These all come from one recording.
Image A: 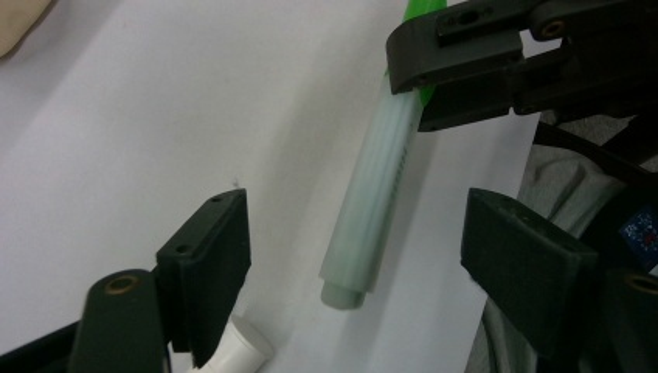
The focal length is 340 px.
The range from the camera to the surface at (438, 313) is 172 millimetres.
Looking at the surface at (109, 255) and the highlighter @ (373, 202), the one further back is the surface at (109, 255).
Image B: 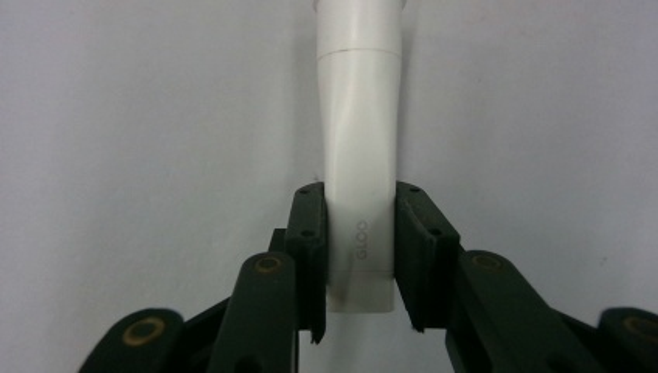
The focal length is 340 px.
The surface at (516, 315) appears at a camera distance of 50 millimetres.
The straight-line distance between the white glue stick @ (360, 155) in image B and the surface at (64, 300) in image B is 125 millimetres.
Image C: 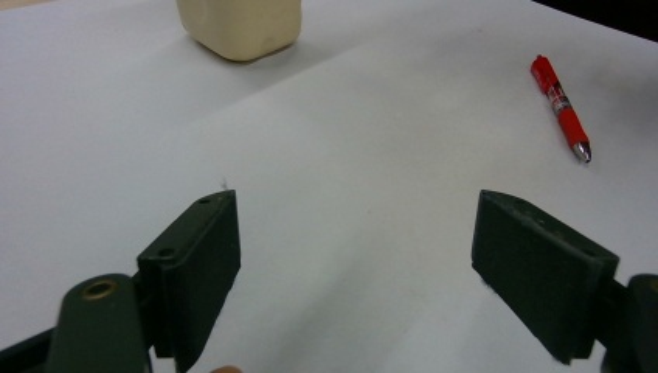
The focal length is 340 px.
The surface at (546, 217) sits 81 millimetres from the camera.
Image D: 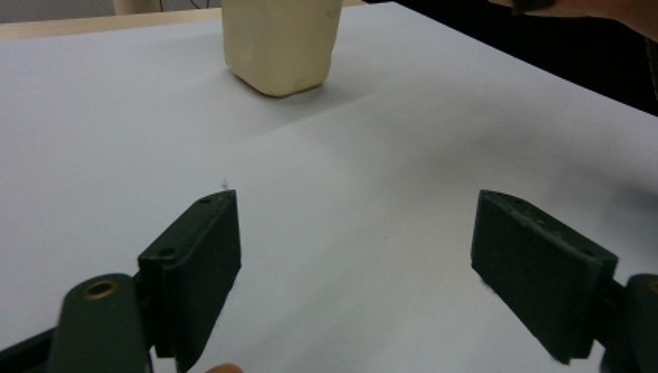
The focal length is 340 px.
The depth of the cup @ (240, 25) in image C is 245 millimetres.
